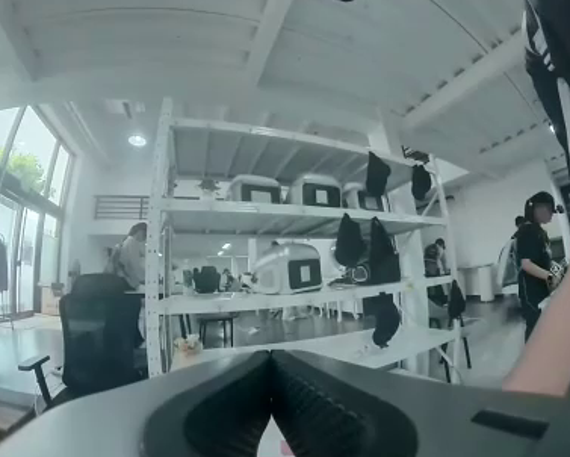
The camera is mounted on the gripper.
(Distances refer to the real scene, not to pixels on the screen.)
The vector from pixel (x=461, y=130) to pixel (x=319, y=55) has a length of 1.22 m.
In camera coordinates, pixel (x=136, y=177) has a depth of 2.94 m.
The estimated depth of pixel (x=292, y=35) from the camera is 0.81 m.
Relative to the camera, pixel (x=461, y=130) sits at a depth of 1.40 m.
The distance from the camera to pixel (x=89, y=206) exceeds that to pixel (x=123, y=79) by 1.75 m.
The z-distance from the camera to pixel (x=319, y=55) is 0.91 m.
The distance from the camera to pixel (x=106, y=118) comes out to 2.12 m.
